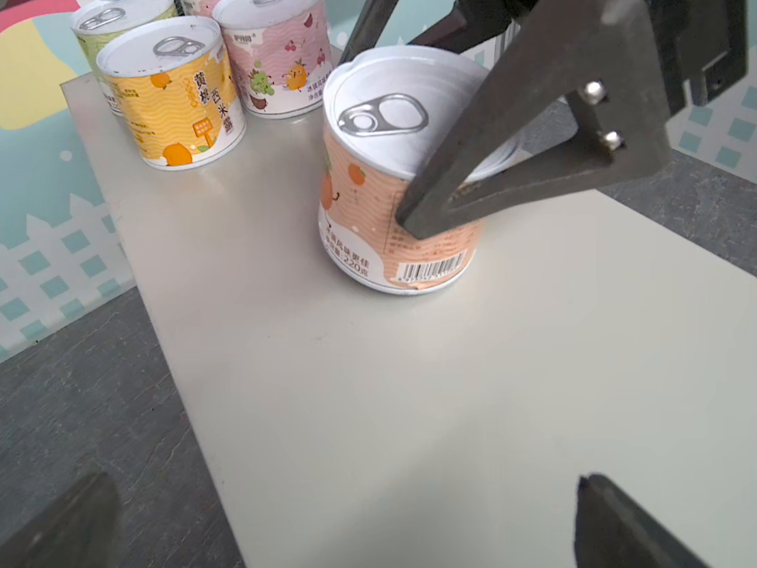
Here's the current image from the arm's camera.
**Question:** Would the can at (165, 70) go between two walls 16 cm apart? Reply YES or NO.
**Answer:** YES

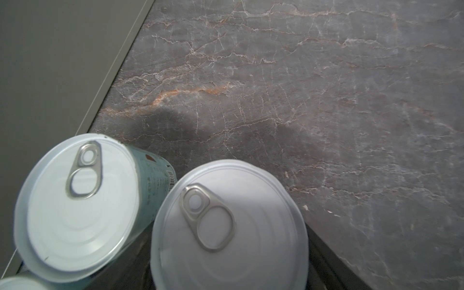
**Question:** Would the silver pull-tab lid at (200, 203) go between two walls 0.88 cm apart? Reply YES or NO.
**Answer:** NO

